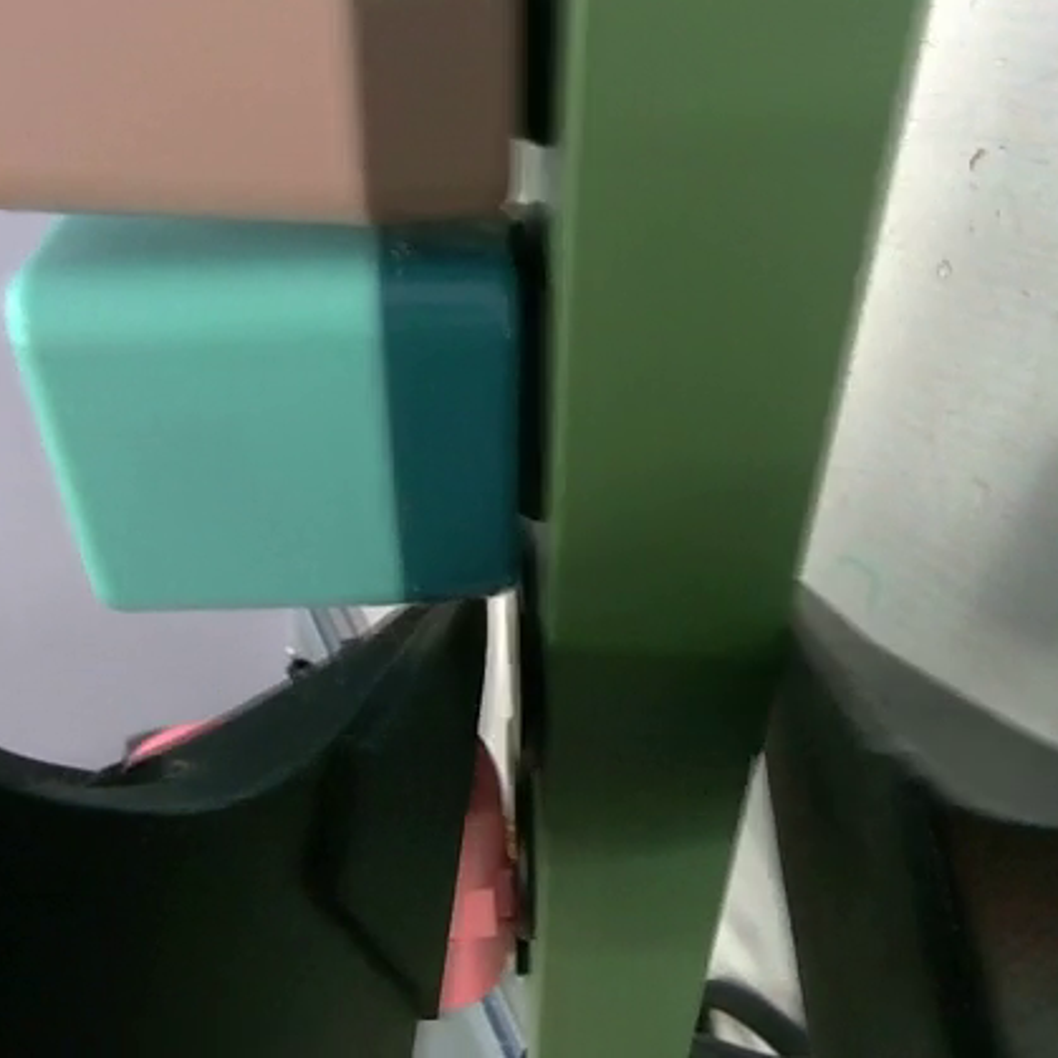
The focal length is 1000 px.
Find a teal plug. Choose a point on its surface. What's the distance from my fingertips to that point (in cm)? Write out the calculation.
Where the fingertips would meet: at (616, 587), depth ~ 14.9 cm
Teal plug: at (279, 402), depth ~ 8.7 cm
Forward = object depth - fingertip depth = 8.7 - 14.9 = -6.2 cm
Right of the fingertips ~ -2.9 cm
Down from the fingertips ~ -2.4 cm
Straight-line distance = sqrt(forward**2 + right**2 + down**2) = sqrt((-6.2)**2 + (-2.9)**2 + (-2.4)**2) = 7.3 cm
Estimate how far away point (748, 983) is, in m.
0.249
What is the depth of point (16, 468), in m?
0.654
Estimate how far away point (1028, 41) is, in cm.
15.2
